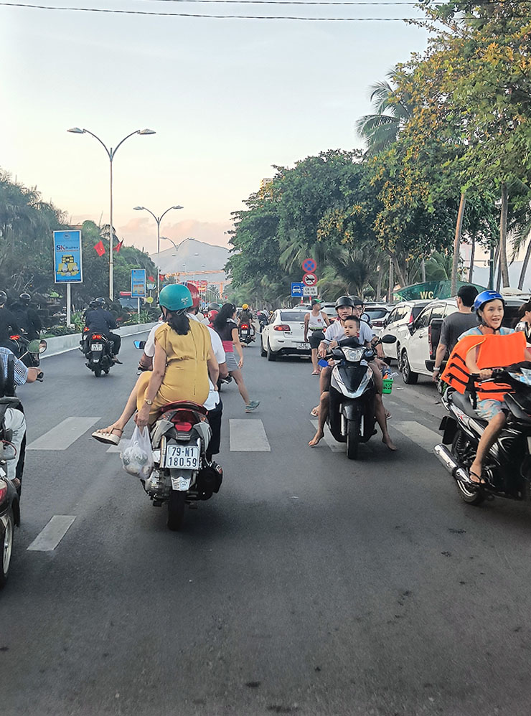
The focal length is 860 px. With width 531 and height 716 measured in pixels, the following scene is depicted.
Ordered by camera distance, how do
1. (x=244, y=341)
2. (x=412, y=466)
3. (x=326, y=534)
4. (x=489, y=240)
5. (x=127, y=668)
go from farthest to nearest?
(x=489, y=240) → (x=244, y=341) → (x=412, y=466) → (x=326, y=534) → (x=127, y=668)

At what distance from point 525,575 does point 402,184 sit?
28778 mm

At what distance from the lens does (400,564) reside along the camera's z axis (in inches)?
211

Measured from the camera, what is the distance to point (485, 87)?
45.8 ft

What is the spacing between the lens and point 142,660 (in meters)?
3.86

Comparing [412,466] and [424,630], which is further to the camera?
[412,466]

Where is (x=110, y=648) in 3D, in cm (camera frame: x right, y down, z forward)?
(-72, 135, 399)

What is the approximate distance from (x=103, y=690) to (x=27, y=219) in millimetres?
57639

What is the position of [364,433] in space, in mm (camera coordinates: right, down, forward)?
(1046, 803, 9125)

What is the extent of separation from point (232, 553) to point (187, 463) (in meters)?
0.68

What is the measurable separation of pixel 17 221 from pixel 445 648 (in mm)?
57605

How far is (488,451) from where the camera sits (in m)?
6.36

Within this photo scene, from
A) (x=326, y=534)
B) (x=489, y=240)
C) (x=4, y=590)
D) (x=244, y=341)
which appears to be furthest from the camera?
(x=489, y=240)

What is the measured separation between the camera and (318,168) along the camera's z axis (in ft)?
137

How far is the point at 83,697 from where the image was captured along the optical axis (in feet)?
11.5

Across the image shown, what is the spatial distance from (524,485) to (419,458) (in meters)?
2.92

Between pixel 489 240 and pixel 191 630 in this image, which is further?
pixel 489 240

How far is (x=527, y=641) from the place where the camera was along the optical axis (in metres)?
4.11

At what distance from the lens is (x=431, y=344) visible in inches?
580

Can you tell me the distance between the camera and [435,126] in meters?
21.2

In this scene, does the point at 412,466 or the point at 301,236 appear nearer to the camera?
the point at 412,466

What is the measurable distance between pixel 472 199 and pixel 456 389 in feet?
88.3

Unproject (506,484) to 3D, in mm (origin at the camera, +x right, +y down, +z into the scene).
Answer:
(1750, 921, 6254)
